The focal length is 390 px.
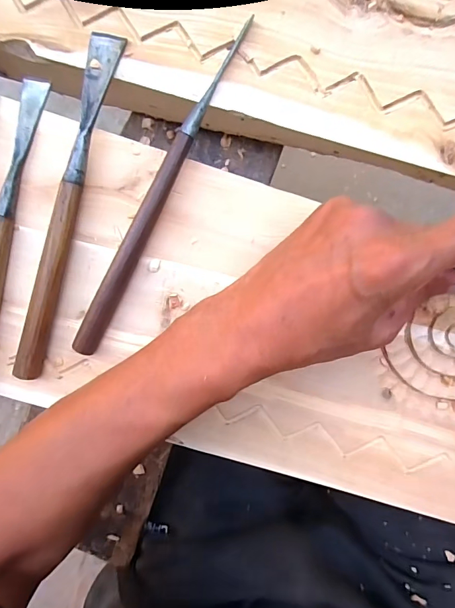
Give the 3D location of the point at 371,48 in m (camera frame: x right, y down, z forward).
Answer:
(0.096, -0.171, 0.259)

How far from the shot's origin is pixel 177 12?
0.882 ft

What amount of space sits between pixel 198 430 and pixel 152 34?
0.29m

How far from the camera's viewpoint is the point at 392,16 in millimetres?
260

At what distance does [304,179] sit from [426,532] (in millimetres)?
713

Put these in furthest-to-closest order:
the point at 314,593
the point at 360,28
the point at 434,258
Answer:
1. the point at 314,593
2. the point at 360,28
3. the point at 434,258

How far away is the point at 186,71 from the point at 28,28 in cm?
12.1

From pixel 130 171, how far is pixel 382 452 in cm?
27.4

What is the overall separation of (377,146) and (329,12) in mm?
94

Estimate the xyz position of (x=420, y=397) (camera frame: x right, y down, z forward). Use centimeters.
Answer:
(13.5, 6.6, 27.2)

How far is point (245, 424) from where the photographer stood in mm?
287

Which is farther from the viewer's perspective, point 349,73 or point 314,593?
point 314,593

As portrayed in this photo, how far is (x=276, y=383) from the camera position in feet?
0.92

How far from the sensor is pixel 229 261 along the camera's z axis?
0.28 metres

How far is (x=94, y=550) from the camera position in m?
0.37

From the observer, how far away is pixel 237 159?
13.33 inches

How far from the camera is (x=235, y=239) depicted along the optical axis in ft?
0.93

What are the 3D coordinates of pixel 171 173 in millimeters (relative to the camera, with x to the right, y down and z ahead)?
(-39, -91, 269)

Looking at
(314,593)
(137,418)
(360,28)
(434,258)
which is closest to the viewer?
(434,258)

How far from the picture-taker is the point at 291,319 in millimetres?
199

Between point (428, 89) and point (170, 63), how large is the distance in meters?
0.18

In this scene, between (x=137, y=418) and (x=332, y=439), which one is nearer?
(x=137, y=418)
